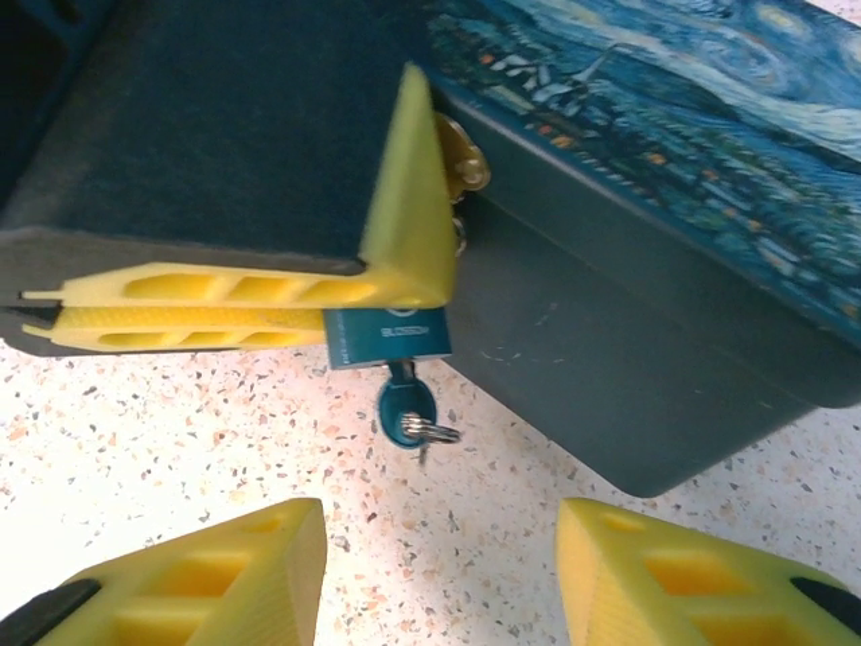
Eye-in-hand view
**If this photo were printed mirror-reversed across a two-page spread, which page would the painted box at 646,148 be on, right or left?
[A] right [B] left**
B

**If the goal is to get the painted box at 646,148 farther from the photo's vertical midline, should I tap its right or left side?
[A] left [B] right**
A

